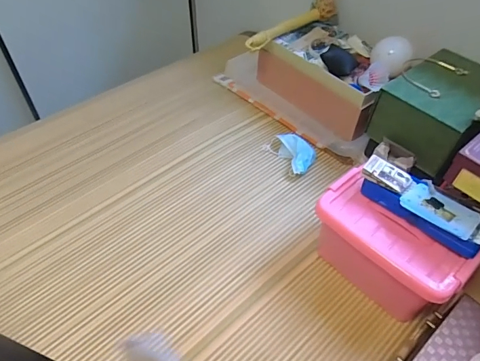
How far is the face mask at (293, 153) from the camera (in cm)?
96.2
